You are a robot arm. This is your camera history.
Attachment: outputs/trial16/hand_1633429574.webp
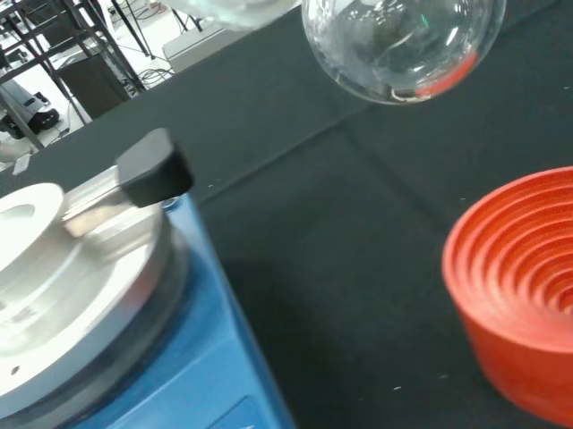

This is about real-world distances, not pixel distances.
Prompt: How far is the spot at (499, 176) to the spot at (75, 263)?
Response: 23.8 cm

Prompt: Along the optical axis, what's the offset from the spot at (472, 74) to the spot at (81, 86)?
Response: 233.4 cm

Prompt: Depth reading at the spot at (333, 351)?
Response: 27.9 cm

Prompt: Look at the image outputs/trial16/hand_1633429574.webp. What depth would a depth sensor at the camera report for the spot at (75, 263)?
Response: 24.4 cm

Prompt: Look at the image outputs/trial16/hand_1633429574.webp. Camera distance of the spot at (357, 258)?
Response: 32.3 cm

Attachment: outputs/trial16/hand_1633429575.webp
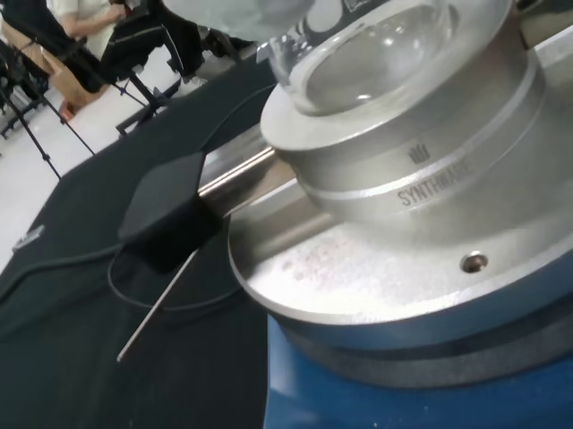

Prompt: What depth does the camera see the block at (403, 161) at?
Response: 13.3 cm

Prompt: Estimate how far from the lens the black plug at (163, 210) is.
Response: 17.2 cm

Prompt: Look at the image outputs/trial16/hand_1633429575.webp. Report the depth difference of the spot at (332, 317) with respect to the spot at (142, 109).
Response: -343.0 cm

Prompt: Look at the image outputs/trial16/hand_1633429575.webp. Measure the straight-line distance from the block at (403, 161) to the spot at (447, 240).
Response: 2.2 cm

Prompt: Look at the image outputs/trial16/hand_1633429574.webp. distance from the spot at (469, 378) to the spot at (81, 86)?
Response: 284.8 cm

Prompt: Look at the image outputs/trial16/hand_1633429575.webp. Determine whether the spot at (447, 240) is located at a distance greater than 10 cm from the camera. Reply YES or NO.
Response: YES

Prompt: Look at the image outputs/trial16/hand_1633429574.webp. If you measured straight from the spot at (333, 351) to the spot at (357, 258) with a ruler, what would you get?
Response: 6.5 cm

